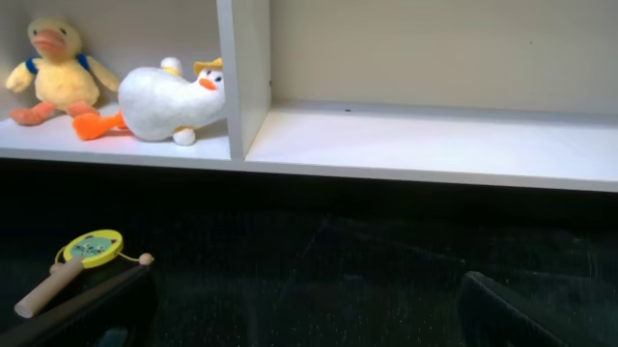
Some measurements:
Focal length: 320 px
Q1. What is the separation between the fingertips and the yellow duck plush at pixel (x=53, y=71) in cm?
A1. 44.3 cm

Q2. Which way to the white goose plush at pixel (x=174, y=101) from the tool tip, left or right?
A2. left

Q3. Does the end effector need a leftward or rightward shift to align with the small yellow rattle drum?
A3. left

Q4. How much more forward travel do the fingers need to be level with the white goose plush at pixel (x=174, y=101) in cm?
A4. 23.5 cm

